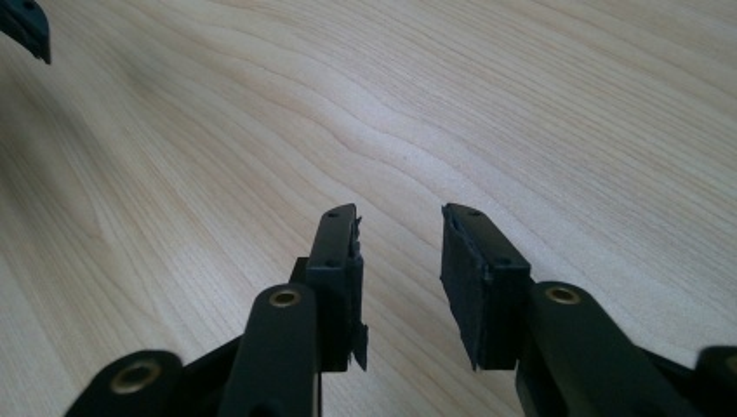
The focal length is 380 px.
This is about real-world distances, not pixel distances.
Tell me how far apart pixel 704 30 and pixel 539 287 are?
0.178 m

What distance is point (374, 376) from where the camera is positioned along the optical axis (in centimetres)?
13.3

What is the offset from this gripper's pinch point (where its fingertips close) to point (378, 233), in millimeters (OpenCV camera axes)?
(-5, 4, 40)

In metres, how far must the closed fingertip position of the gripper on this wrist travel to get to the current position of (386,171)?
0.055

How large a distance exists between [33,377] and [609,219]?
234 mm

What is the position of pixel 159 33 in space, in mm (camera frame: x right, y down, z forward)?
(-121, -102, 218)

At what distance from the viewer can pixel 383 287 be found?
0.472 ft

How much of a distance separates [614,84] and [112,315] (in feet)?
0.770

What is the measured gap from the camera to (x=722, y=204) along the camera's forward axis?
13.8 cm

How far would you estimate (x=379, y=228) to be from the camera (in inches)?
6.02

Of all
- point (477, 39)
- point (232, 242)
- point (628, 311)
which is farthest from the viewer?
point (477, 39)

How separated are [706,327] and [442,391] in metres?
0.090

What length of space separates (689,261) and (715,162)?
1.69 inches

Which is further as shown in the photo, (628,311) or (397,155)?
(397,155)

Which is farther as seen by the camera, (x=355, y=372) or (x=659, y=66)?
(x=659, y=66)

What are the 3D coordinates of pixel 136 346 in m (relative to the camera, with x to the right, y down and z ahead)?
(-0.092, 0.055, 0.149)

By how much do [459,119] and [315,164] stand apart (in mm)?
67

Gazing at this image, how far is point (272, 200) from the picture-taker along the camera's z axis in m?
0.164

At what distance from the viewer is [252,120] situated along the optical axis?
0.600 ft

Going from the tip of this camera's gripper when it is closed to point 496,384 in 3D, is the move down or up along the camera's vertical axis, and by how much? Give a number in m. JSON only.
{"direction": "down", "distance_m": 0.053}

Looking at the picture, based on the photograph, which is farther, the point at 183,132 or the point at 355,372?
the point at 183,132

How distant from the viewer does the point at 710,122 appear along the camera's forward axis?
0.150m

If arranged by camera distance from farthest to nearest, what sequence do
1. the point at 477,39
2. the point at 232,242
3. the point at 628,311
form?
the point at 477,39
the point at 232,242
the point at 628,311

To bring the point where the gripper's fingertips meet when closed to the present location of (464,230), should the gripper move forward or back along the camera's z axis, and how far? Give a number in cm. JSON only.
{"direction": "back", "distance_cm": 3.0}

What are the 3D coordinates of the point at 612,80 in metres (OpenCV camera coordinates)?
(0.107, -0.056, 0.164)

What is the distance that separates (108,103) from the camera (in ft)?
0.664

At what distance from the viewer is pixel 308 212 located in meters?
0.160
